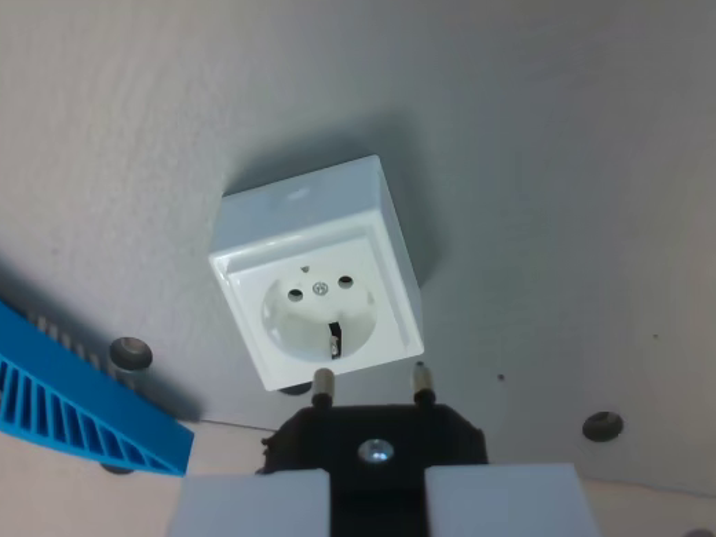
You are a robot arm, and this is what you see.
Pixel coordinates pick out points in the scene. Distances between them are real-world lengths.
How far is pixel 624,174 away from pixel 142,398? Answer in a sentence.
The straight-line distance between pixel 624,174 and pixel 142,398 is 0.216 m.

How far is pixel 36,26 away from pixel 671,75? Answer in a sentence.
The straight-line distance between pixel 36,26 and pixel 671,75 is 0.220 m.

How far is pixel 124,54 away from pixel 625,55? Answer in a sentence.
The straight-line distance between pixel 124,54 and pixel 625,55 is 0.173 m.

